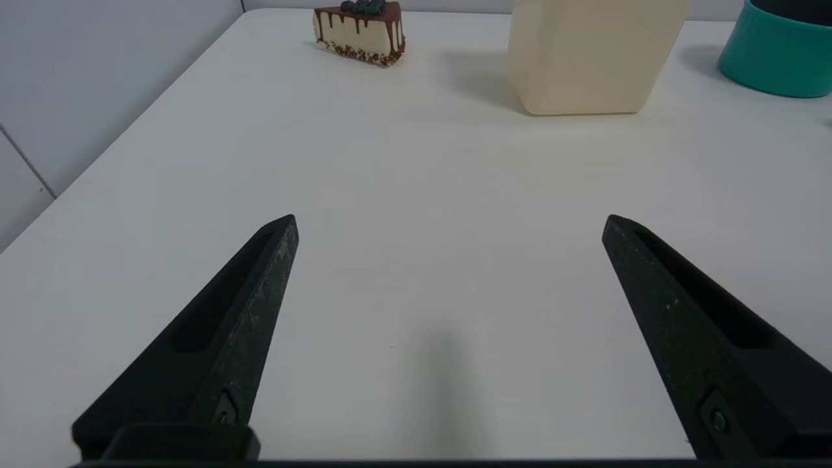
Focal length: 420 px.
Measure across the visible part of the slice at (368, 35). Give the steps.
Real size ~ 10.0 cm
Edge pixels: (315, 39), (404, 33)
Size in the image = sqrt((404 - 315)**2 + (39 - 33)**2) = 89 px
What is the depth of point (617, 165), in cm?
31.5
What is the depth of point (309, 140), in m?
0.336
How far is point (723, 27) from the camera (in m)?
0.539
